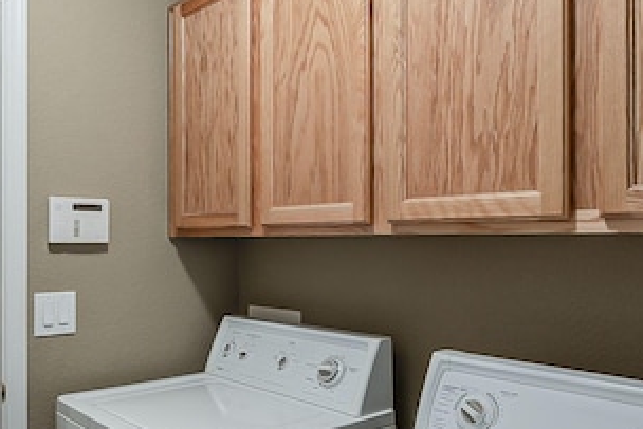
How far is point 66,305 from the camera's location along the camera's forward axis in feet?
5.66

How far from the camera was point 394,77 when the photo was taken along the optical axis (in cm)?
138

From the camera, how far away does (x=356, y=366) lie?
162 cm

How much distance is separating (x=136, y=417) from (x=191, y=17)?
4.16 feet

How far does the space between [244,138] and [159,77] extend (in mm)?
490

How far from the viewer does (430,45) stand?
131 cm

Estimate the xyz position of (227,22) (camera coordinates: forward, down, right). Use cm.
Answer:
(182, -58, -30)

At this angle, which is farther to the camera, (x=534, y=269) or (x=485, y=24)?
(x=534, y=269)

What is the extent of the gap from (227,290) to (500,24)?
137 centimetres

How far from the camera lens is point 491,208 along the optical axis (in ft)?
3.97

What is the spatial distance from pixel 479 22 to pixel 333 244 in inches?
34.8

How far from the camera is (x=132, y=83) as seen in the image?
1921mm

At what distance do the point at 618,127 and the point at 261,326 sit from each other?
1.20m

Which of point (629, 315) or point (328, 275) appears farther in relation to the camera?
point (328, 275)

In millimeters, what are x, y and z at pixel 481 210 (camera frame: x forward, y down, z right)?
(1223, -6, 300)

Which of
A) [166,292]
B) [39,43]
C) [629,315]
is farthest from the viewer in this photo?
[166,292]

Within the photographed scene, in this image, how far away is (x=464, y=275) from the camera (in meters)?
1.64

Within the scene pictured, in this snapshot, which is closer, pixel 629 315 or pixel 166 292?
pixel 629 315

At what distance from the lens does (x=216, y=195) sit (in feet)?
6.02

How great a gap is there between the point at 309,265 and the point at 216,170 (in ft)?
1.48

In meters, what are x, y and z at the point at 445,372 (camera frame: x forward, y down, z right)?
(1.43, 0.37, 0.28)

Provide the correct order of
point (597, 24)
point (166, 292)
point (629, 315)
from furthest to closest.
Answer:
point (166, 292) > point (629, 315) > point (597, 24)

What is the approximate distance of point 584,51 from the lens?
3.67 feet
